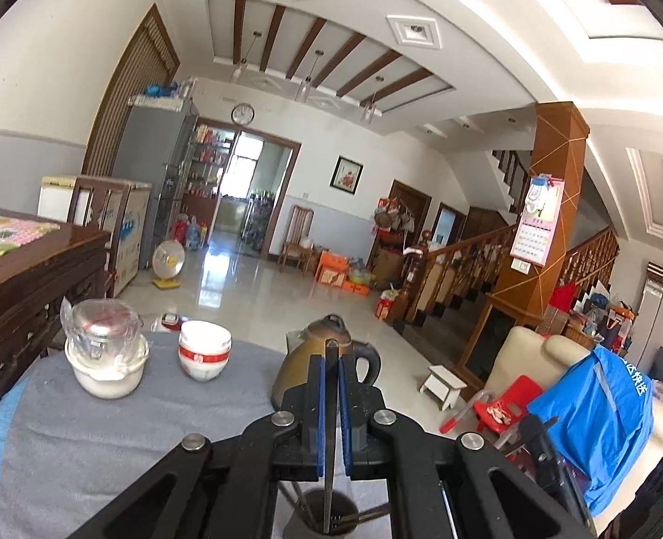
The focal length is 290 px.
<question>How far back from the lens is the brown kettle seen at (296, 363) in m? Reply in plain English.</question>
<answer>Around 0.53 m.</answer>
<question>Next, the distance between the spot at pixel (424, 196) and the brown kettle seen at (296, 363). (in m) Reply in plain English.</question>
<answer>5.48 m or so.</answer>
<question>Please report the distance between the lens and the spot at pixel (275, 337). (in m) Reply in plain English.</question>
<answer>The camera is 2.21 m from the spot at pixel (275, 337).</answer>
